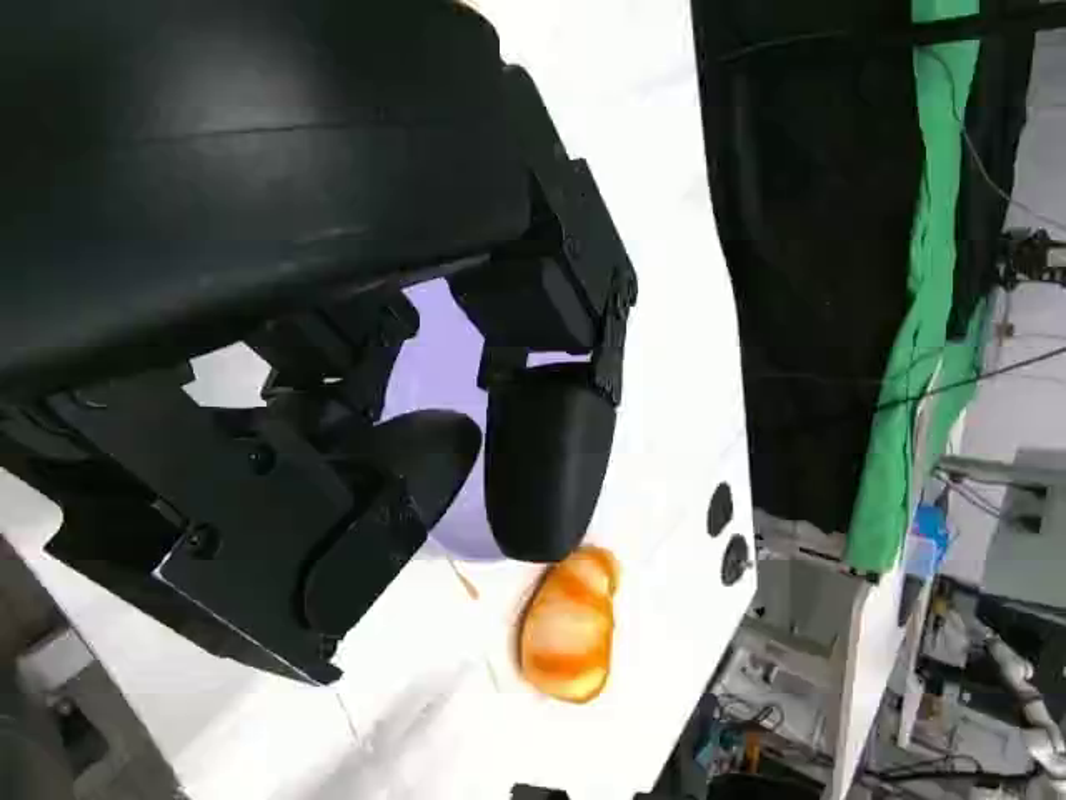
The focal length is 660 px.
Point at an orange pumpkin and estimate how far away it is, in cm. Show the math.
Position in the image: (570, 625)
Opposite edges: (520, 618), (613, 627)
Apparent size = sqrt((613 - 520)^2 + (627 - 618)^2) = 93 px
Real size ≈ 6.2 cm
Depth = focal length * real size / apparent size = 660 * 6.2 / 93 = 44.0 cm
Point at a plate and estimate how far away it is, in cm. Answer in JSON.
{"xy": [437, 357], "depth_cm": 33.3}
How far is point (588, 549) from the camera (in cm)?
45.9
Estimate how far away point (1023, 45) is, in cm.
111.2
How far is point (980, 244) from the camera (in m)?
1.084
